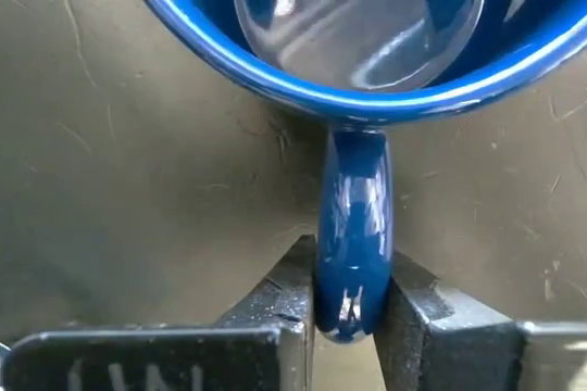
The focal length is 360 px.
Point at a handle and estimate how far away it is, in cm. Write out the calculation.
Pixel: (356, 232)
Opposite edges: (318, 232), (391, 237)
Size in pixels = √((391 − 318)² + (237 − 232)²) = 73 px
Actual size ≈ 1.6 cm
Distance from the camera = focal length × actual size / size in pixels = 360 × 1.6 / 73 = 7.9 cm
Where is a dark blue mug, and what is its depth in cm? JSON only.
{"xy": [551, 27], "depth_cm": 6.9}
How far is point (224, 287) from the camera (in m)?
0.153
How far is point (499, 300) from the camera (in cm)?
16.3
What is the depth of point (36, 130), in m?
0.139
